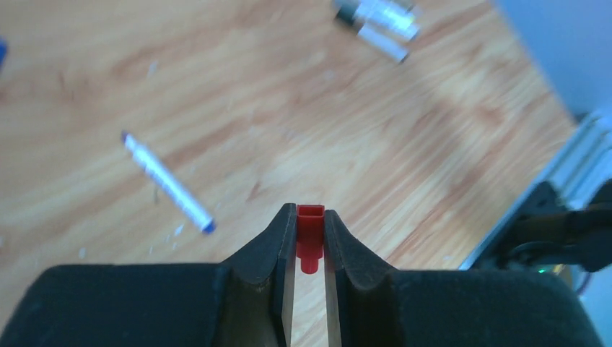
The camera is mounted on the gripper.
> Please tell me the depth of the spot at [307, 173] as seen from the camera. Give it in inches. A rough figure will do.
13 inches
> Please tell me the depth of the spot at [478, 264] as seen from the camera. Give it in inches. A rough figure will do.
15 inches
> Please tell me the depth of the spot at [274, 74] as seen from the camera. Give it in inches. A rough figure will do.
13 inches
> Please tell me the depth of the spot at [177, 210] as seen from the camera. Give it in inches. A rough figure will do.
11 inches
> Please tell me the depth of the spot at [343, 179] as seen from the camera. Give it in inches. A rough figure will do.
13 inches
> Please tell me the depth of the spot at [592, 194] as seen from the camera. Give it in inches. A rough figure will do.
19 inches
